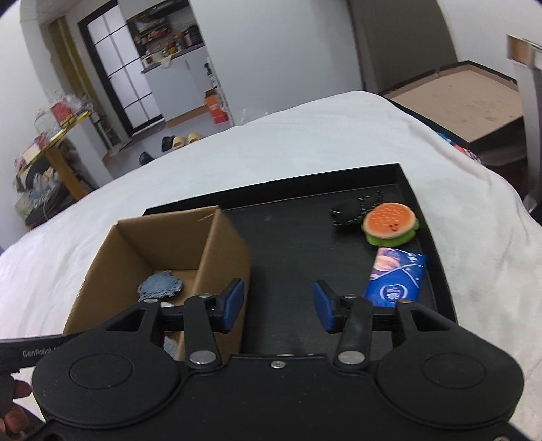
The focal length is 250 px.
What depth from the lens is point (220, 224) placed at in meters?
0.210

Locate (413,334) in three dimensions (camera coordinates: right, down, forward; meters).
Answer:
(0.040, 0.033, 0.062)

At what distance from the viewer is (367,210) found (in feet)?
0.879

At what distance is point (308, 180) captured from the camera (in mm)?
323

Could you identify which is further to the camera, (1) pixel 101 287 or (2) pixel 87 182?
(2) pixel 87 182

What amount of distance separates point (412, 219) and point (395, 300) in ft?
0.296

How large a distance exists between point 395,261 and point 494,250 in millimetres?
125

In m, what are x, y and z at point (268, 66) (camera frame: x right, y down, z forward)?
(-0.057, -0.947, 1.315)

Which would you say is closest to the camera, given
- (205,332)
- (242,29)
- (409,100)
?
(205,332)

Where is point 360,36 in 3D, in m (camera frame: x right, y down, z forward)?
(0.500, -1.129, 1.156)

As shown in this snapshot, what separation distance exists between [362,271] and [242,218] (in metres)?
0.177

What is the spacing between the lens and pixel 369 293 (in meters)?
0.209

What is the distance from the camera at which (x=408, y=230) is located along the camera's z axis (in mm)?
232

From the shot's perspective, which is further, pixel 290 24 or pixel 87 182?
pixel 87 182

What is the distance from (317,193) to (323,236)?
0.238 feet

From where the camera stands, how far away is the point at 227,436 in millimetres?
33

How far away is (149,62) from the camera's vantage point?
1939 mm

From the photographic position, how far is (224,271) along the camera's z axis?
203 mm

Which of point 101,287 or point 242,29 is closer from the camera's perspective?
point 101,287

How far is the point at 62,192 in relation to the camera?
108.9cm

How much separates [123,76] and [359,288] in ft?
11.071

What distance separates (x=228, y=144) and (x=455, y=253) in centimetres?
50.2

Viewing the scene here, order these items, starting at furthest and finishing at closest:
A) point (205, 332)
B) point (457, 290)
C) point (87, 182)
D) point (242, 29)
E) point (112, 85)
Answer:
point (112, 85) > point (87, 182) > point (242, 29) > point (457, 290) > point (205, 332)
